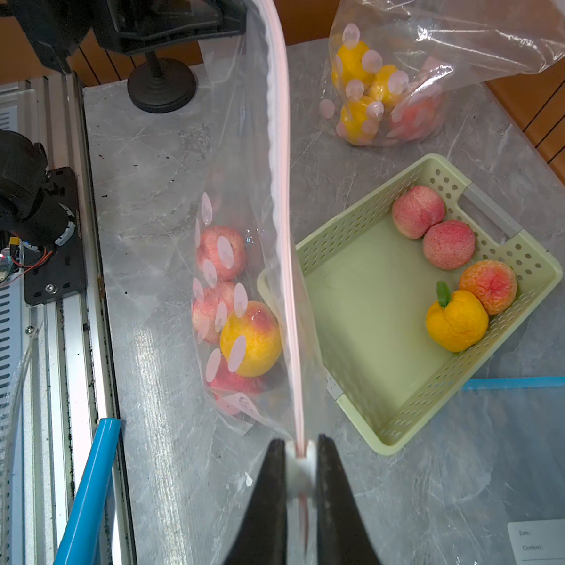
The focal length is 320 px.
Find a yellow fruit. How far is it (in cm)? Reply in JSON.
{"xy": [455, 316], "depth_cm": 36.1}
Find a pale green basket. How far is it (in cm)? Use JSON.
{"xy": [370, 275], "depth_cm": 43.7}
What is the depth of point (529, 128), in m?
0.57
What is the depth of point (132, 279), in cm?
42.6
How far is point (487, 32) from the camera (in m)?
0.37
